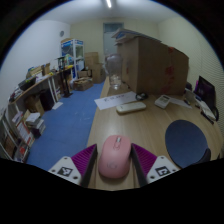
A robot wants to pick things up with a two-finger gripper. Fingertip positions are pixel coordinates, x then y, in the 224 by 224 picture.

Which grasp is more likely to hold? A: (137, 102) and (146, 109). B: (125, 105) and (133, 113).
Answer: B

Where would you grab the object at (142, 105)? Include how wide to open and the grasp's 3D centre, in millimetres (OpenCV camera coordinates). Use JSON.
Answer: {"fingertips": [[121, 104], [131, 116]], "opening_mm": 81, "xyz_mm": [52, -7, 327]}

